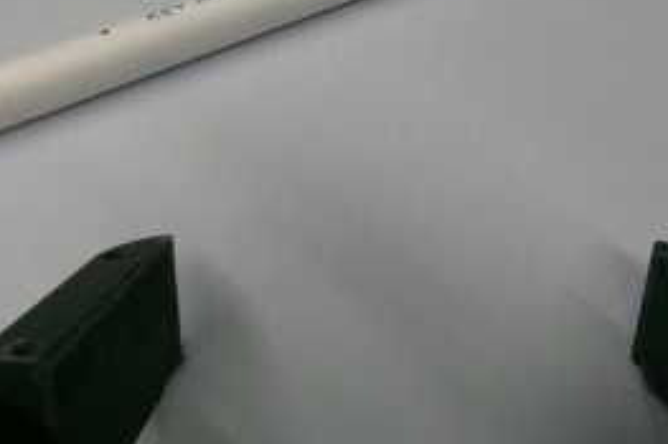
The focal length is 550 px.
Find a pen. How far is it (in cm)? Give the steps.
Position in the image: (161, 39)
Opposite edges: (156, 12), (175, 64)
Apparent size = sqrt((175 - 156)**2 + (64 - 12)**2) = 55 px
True size ~ 1.2 cm
Distance = focal length * true size / apparent size = 550 * 1.2 / 55 = 12.0 cm
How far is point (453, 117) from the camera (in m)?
0.13
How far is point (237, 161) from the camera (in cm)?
12.0
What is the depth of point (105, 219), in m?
0.11
